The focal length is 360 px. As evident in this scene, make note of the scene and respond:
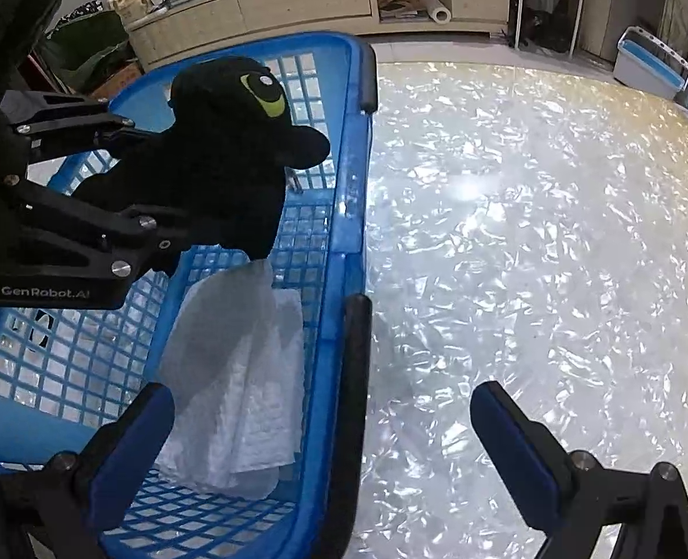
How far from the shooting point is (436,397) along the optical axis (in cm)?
19.7

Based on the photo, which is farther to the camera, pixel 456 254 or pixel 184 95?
pixel 456 254

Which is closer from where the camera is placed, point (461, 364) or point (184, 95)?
point (184, 95)

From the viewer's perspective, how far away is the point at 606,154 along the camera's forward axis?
0.912 feet

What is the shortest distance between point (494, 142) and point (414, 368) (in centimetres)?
22.7

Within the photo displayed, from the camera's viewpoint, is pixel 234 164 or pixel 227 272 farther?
pixel 227 272

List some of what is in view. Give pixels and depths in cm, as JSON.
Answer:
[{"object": "white cloth", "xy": [240, 386], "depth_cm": 17.1}, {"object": "table", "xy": [552, 235], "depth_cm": 24.1}]

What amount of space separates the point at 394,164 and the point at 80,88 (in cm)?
160.7

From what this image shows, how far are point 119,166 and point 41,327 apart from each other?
9.3cm

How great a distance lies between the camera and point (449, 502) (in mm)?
165

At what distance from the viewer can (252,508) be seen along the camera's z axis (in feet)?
0.459

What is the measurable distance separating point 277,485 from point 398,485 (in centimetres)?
6.7

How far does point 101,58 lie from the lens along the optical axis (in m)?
0.953

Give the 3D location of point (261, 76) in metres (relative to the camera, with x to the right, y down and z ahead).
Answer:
(-0.035, -0.089, 0.134)

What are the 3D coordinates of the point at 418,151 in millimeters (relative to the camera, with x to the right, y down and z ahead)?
(69, -115, 301)

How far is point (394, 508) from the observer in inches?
6.61

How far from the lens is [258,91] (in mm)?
132

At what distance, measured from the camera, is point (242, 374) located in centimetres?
17.4
